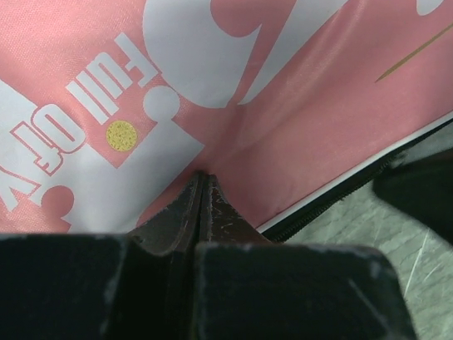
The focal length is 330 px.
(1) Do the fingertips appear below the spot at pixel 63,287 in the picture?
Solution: No.
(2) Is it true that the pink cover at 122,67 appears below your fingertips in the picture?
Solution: No.
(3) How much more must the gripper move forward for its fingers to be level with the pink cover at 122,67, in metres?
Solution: Approximately 0.024m.
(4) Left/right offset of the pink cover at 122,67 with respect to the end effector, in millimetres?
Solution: 33mm left to line up with the pink cover at 122,67.
